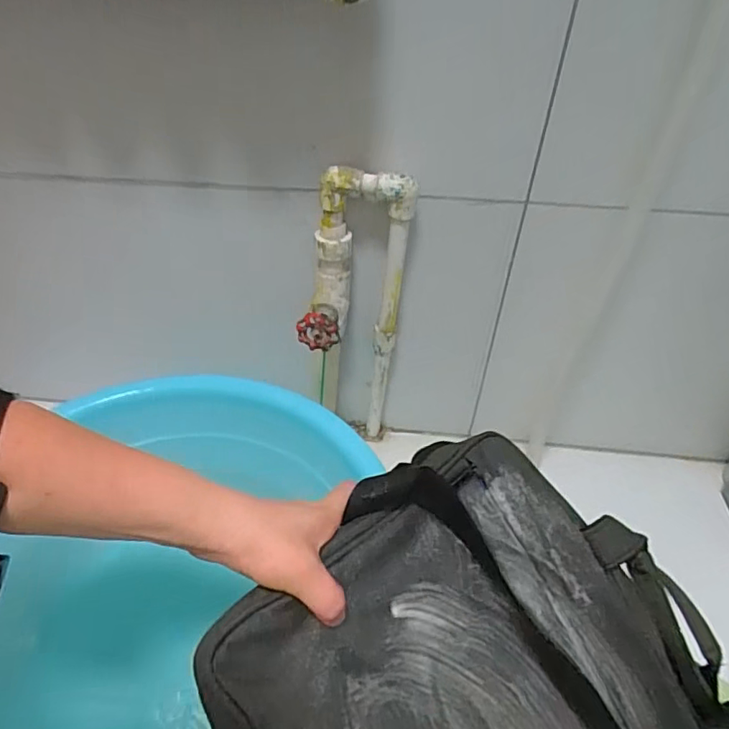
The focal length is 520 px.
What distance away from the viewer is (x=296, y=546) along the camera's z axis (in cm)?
32.7

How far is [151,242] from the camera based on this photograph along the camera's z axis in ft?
2.075

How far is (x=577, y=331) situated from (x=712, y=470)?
0.316 metres

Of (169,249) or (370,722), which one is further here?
(169,249)

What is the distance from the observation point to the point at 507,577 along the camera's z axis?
39.9 centimetres

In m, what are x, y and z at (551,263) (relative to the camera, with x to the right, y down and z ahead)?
(0.210, -0.113, 0.594)

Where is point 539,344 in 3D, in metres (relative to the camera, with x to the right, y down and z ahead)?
(0.221, -0.026, 0.672)

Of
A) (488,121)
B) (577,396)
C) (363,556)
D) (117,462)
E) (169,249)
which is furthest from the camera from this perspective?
(577,396)

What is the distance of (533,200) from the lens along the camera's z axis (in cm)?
53.9

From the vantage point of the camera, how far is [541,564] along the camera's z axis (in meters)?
0.410

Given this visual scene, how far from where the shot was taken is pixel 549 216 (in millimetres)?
551

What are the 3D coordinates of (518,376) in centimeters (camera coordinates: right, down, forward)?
(20.5, 1.6, 70.6)

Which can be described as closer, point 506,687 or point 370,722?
point 370,722

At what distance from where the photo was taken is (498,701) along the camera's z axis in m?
0.372

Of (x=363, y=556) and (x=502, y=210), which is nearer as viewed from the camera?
(x=363, y=556)

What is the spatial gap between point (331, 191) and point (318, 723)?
0.435 meters

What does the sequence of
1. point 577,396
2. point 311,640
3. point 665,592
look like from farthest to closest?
point 577,396, point 665,592, point 311,640

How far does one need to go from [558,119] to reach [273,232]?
1.070ft

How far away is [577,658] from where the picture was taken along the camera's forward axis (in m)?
0.395

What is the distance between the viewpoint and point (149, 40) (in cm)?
47.7

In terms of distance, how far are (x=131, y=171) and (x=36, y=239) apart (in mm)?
185

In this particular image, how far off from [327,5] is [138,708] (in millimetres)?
642

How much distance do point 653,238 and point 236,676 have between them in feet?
1.802
